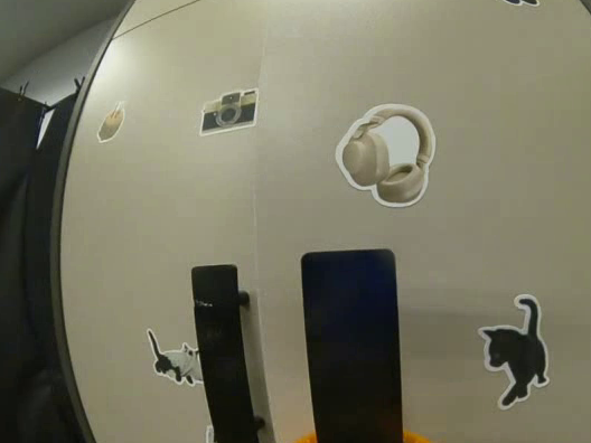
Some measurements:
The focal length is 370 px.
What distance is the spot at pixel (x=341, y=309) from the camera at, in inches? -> about 4.2 in
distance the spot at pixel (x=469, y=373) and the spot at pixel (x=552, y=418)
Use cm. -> about 5.8 cm
